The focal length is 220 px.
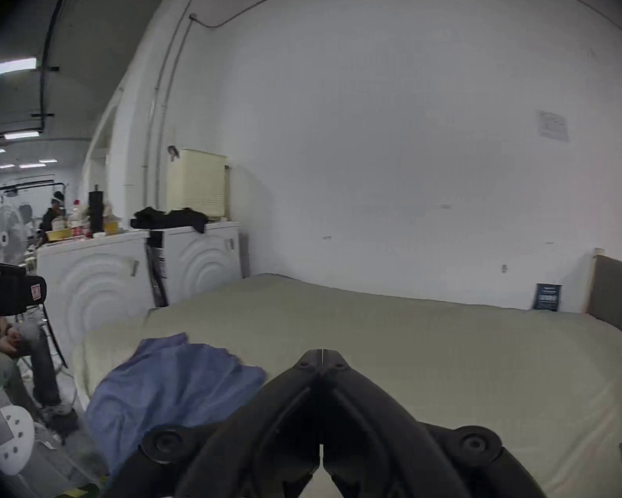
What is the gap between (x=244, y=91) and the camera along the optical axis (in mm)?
1464

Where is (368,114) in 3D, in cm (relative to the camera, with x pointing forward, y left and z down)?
(106.7, -30.5, -74.9)

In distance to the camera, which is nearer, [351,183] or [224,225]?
[351,183]

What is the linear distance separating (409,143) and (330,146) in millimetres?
442

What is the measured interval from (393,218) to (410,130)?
0.482 metres

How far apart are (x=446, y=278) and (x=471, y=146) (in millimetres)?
681

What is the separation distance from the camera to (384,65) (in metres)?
0.965

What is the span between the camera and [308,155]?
50.16 inches

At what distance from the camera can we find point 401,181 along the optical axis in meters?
1.041

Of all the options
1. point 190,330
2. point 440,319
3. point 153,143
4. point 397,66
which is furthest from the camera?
point 153,143

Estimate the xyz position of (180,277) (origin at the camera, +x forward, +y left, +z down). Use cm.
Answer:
(105.4, 69.4, 14.4)

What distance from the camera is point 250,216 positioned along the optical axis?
1550 mm

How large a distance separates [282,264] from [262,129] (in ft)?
3.147

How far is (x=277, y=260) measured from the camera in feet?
4.838

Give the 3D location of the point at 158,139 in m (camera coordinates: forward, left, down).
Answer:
(1.537, 1.364, -0.975)

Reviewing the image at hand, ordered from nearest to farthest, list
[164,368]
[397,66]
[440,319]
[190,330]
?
[164,368], [190,330], [440,319], [397,66]

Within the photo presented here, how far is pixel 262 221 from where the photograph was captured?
1.499 m

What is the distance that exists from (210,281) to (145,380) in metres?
0.876

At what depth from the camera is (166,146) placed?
162.2cm

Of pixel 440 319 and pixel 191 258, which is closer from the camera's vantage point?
pixel 440 319

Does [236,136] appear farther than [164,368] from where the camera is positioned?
Yes

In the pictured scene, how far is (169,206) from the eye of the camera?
52.43 inches

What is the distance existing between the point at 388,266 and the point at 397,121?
779 millimetres
